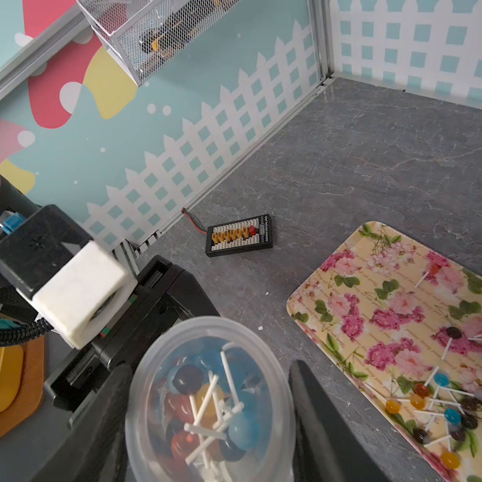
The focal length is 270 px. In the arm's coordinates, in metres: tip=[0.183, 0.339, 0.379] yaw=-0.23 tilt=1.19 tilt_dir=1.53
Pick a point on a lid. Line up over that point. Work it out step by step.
Lid: at (209, 400)
Going straight down, the gripper lands at: (206, 387)
Error right in the image ≈ 0.003 m
Error up in the image ≈ -0.004 m
Image right, in the arm's axes = (cos(yaw), sin(yaw)) = (cos(-0.23), sin(-0.23)) = (0.974, -0.228)
Image up, in the arm's axes = (-sin(yaw), cos(yaw)) = (0.228, 0.974)
Move = error right × image right + error up × image up = 0.003 × (0.974, -0.228) + (-0.004) × (0.228, 0.974) = (0.002, -0.005) m
Goal = tip + move = (0.183, 0.339) + (0.002, -0.005) = (0.185, 0.334) m
Length of the move = √(0.002² + (-0.005)²) = 0.005 m
Lined up before the move (within 0.02 m)? 0.005 < 0.02, so yes
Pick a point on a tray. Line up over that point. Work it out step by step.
Tray: at (368, 284)
Going straight down, the gripper lands at: (206, 387)
Error right in the image ≈ 0.115 m
Error up in the image ≈ 0.193 m
Image right, in the arm's axes = (cos(yaw), sin(yaw)) = (cos(-0.23), sin(-0.23)) = (0.974, -0.228)
Image up, in the arm's axes = (-sin(yaw), cos(yaw)) = (0.228, 0.974)
Move = error right × image right + error up × image up = 0.115 × (0.974, -0.228) + 0.193 × (0.228, 0.974) = (0.156, 0.162) m
Goal = tip + move = (0.183, 0.339) + (0.156, 0.162) = (0.339, 0.501) m
Length of the move = √(0.156² + 0.162²) = 0.225 m
Lined up before the move (within 0.02 m)? 0.225 ≥ 0.02, so no
